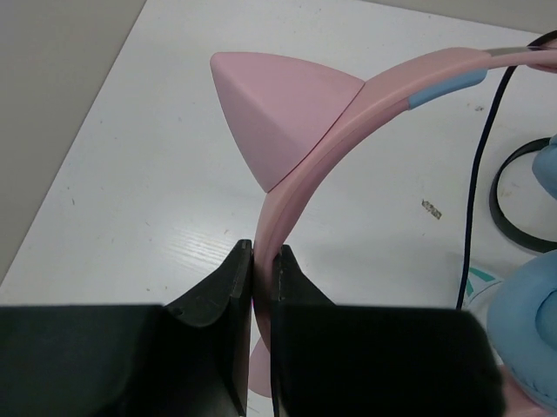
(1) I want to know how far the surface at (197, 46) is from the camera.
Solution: roughly 557 mm
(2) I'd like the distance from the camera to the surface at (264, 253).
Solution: roughly 122 mm
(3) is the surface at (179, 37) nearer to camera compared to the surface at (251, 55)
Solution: no
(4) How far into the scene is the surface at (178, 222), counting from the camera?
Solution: roughly 482 mm
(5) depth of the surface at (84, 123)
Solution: roughly 541 mm
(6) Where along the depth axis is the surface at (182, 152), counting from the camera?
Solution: roughly 510 mm
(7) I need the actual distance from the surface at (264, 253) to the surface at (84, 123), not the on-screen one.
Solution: roughly 541 mm
